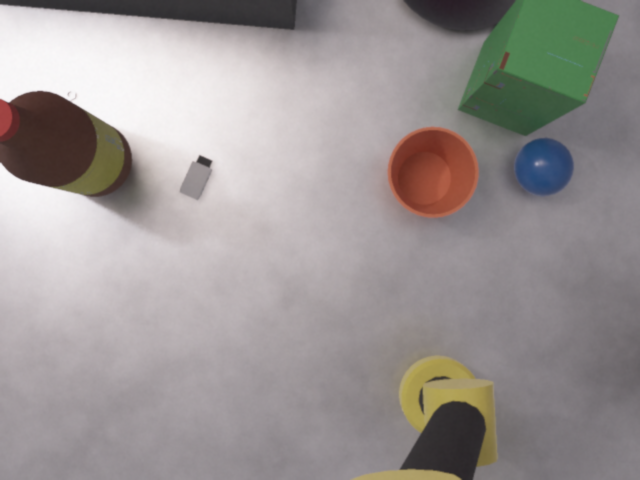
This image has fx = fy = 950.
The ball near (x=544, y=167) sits 0.896 meters from the camera.
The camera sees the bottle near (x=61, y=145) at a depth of 0.740 meters.
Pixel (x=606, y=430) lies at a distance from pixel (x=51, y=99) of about 0.614 meters.
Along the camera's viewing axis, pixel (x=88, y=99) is 0.953 meters out.
